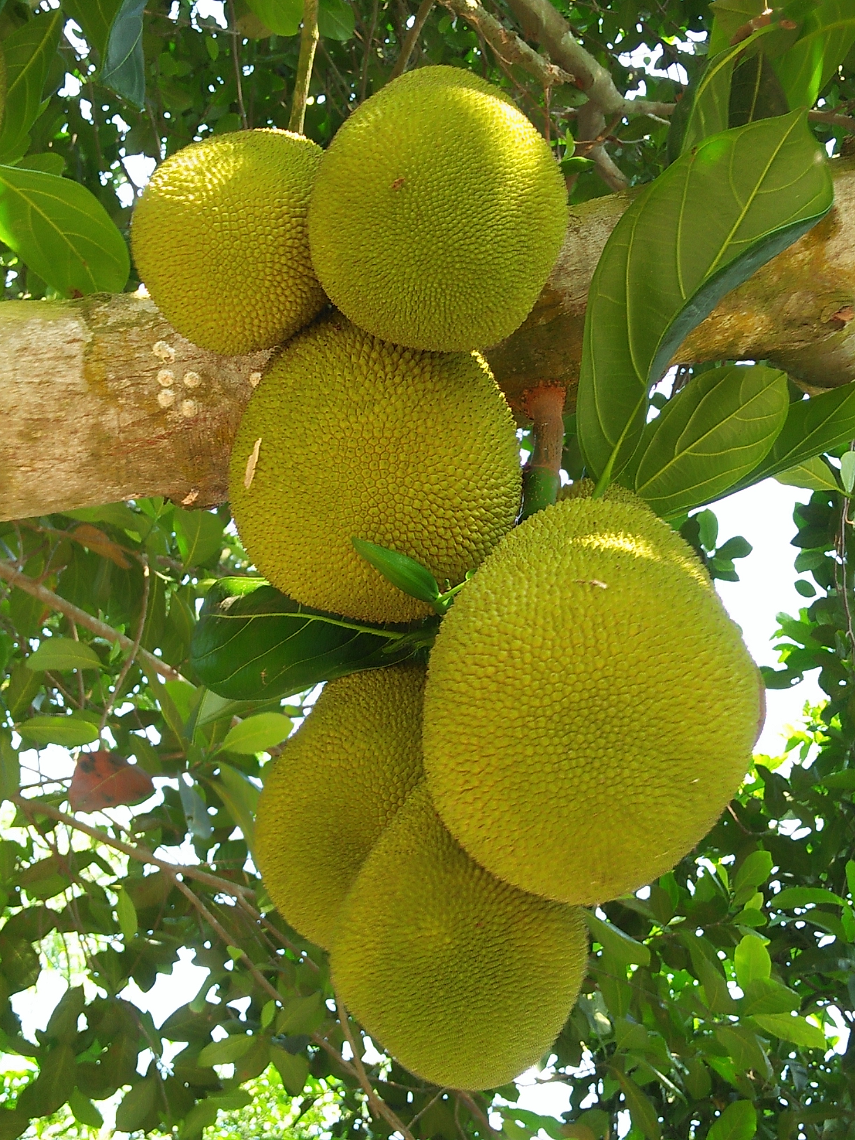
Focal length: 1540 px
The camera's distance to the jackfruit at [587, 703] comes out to 96.2 cm.
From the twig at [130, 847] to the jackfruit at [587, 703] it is 84.8 cm.
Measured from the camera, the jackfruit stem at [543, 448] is 120.9 cm away.
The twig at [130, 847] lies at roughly 166.5 cm from the camera.
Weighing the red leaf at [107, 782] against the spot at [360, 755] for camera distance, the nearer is the spot at [360, 755].
